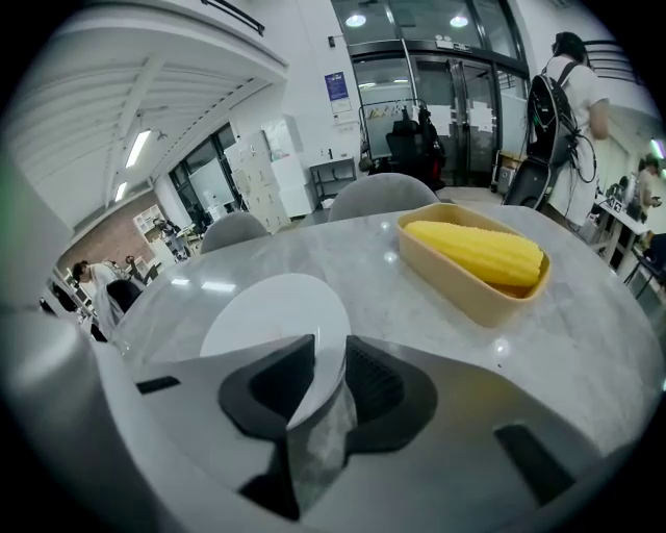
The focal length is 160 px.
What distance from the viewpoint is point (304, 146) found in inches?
91.04

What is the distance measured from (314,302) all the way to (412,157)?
2151mm

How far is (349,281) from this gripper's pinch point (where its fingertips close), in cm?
8.8

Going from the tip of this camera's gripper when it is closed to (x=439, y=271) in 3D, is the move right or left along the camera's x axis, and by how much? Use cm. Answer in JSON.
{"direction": "right", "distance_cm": 10.7}

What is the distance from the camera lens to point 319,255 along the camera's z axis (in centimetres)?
24.0

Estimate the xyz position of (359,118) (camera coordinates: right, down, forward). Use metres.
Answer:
(0.433, -2.210, 1.939)

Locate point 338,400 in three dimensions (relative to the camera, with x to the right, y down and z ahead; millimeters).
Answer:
(5, 103, 92)

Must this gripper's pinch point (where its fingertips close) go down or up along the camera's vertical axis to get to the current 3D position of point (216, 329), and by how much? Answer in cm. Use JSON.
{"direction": "down", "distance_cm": 2.6}

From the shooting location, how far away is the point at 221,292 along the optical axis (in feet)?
0.728

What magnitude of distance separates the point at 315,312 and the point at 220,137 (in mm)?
4376

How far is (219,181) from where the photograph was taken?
3.027 metres

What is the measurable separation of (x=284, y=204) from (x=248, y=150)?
116.8 centimetres

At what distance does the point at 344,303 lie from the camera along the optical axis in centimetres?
16.2

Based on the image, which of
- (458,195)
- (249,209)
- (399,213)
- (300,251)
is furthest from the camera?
(249,209)

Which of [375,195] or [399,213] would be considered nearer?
[399,213]

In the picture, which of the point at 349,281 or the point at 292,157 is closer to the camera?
the point at 349,281

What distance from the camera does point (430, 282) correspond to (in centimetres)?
15.0

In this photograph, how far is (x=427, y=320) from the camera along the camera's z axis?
0.125 m

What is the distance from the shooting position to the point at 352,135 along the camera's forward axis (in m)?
2.126

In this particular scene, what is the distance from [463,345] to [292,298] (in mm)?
173

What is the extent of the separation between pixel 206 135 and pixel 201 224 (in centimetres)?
232.3

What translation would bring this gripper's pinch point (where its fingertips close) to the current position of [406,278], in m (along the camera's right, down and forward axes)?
(0.092, -0.031, 0.062)

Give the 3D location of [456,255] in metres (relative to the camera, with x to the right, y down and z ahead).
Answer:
(0.120, -0.004, 0.128)

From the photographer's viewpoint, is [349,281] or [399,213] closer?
[349,281]

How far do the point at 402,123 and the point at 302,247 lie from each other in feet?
7.260

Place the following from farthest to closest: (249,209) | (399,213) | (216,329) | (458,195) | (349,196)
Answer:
1. (249,209)
2. (458,195)
3. (349,196)
4. (399,213)
5. (216,329)

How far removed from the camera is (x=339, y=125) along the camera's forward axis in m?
2.049
